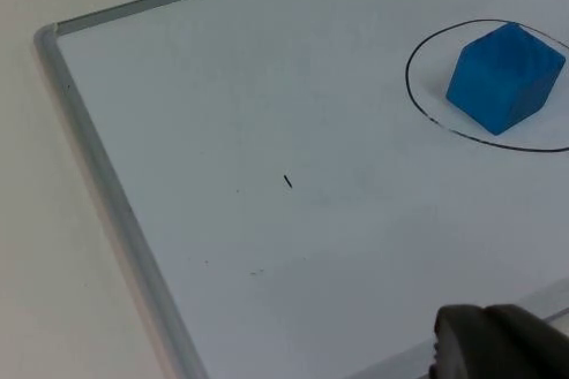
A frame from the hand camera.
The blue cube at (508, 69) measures 7.0 centimeters across.
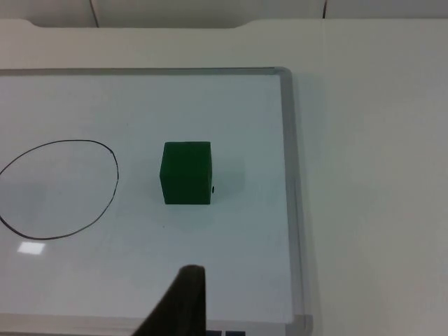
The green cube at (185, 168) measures 5.2 centimeters across.
